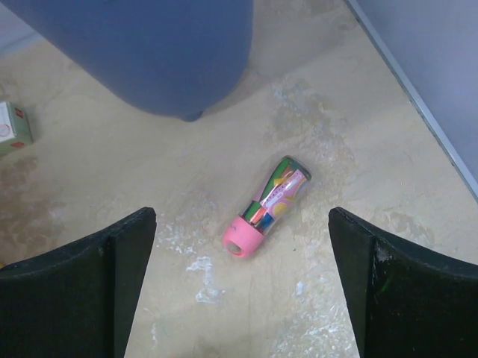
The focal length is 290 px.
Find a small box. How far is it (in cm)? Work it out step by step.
Location: (16, 136)
Opposite edges: (16, 106), (16, 149)
Span in the image = 149 - 106 = 43 px
Real span ≈ 6.0 cm
Depth = focal length * real span / span in the image = 290 * 6.0 / 43 = 40.5 cm
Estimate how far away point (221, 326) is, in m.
0.36
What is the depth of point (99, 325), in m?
0.09
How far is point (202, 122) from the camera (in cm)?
40.7
